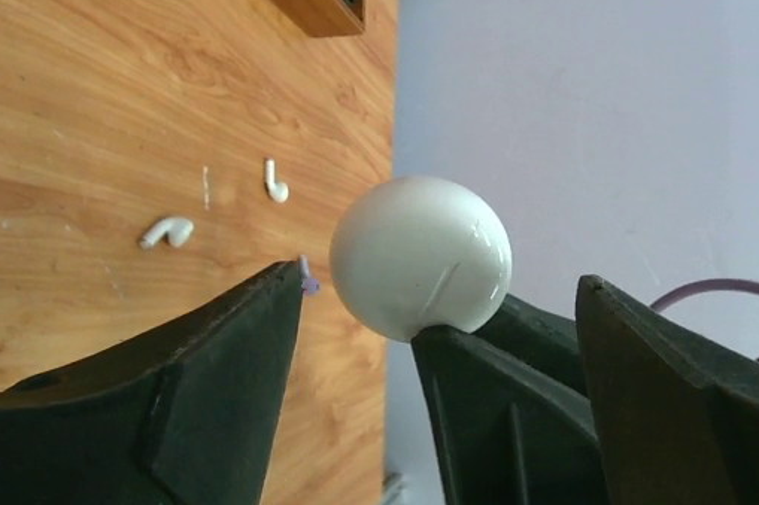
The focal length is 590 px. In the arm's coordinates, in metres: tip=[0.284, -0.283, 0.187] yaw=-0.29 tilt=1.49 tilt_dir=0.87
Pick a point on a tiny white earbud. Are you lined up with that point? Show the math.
Tiny white earbud: at (175, 228)
Spot straight below the gripper: (434, 284)
Error right in the image ≈ 0.125 m, after correcting for the viewing angle (in raw pixels, the point is left of the landing spot)
Error up in the image ≈ 0.051 m
Image right, in the arm's axes = (cos(yaw), sin(yaw)) = (cos(-0.29), sin(-0.29)) = (0.958, -0.286)
Image up, in the arm's axes = (-sin(yaw), cos(yaw)) = (0.286, 0.958)
Move = error right · image right + error up · image up = 0.125 · (0.958, -0.286) + 0.051 · (0.286, 0.958) = (0.134, 0.013) m
New position = tip + move = (0.284, -0.283) + (0.134, 0.013) = (0.418, -0.270) m
Length of the move = √(0.134² + 0.013²) = 0.135 m
Lined up (within 0.02 m)? 0.135 ≥ 0.02, so no
